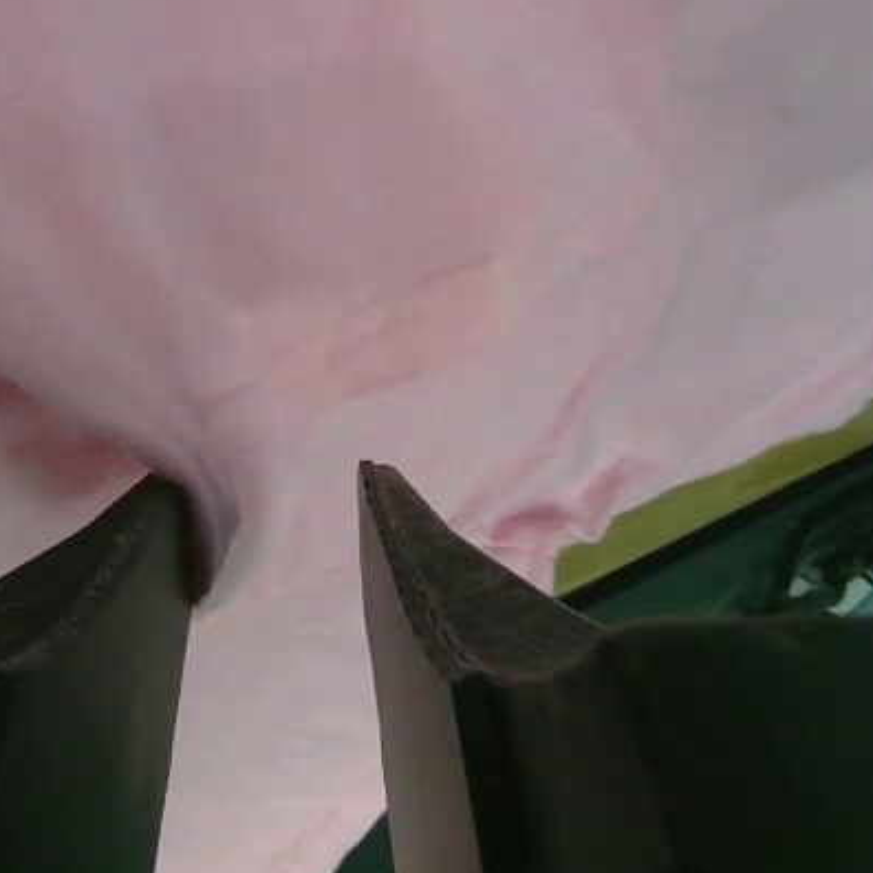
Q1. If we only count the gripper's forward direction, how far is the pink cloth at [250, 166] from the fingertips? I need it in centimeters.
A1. The pink cloth at [250, 166] is 5.3 centimeters ahead.

